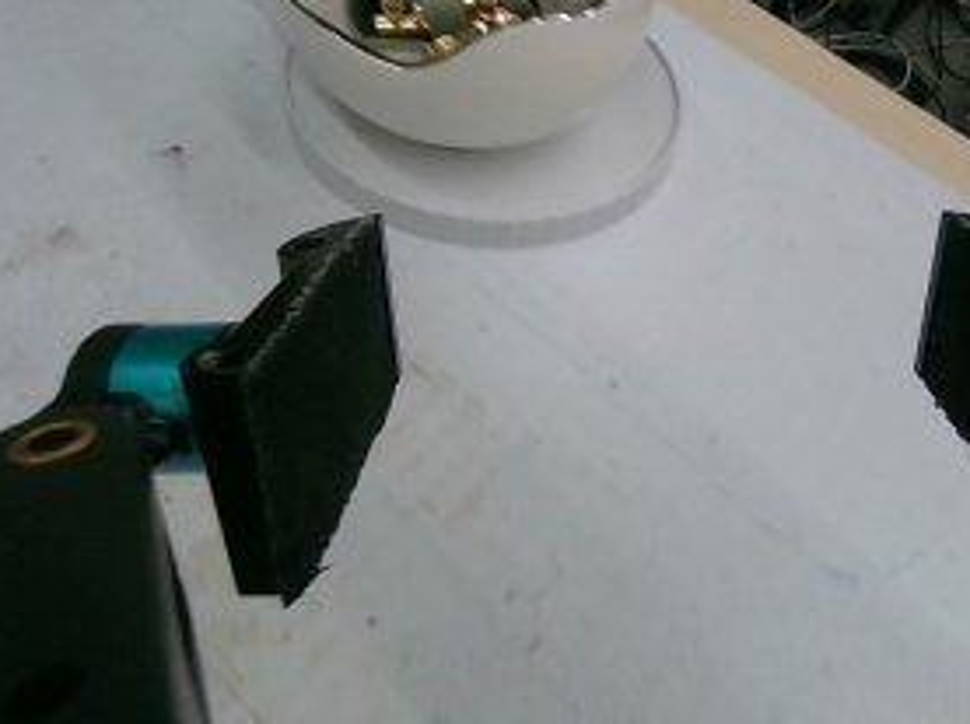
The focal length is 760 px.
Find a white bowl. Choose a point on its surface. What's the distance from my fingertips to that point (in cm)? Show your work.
Where the fingertips would meet: pixel (657, 347), depth: about 11.2 cm
White bowl: pixel (499, 96), depth: about 24.6 cm
Forward = object depth - fingertip depth = 24.6 - 11.2 = 13.4 cm
Right of the fingertips: about -4.1 cm
Down from the fingertips: about -7.4 cm
Straight-line distance = sqrt(forward^2 + right^2 + down^2) = sqrt(13.4^2 + (-4.1)^2 + (-7.4)^2) = 15.8 cm
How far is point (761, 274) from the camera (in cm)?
30.4
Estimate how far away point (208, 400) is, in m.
0.068
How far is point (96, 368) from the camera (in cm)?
7.9
